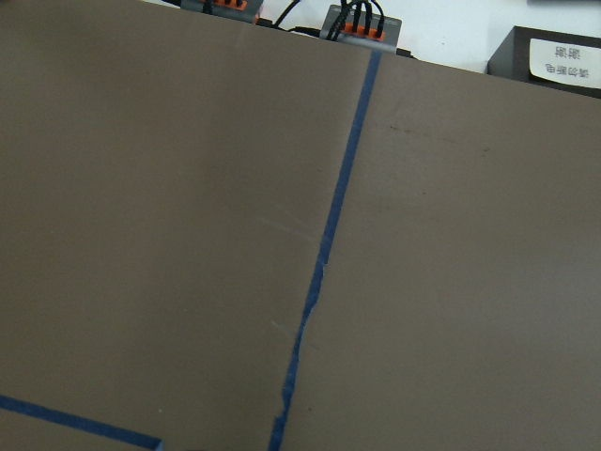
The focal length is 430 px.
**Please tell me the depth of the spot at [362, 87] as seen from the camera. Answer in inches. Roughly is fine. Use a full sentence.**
From the lens, the spot at [362, 87] is about 17 in away.

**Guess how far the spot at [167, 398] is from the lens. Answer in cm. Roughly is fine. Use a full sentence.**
Seen from the camera, the spot at [167, 398] lies at a depth of 36 cm.

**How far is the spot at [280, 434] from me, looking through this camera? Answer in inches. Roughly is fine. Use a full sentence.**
Looking through the camera, the spot at [280, 434] is about 14 in away.

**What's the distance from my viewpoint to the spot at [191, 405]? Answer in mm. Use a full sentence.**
The spot at [191, 405] sits 359 mm from the camera.

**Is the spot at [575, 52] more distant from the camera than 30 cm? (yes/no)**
Yes

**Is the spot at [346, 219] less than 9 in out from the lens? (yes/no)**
No

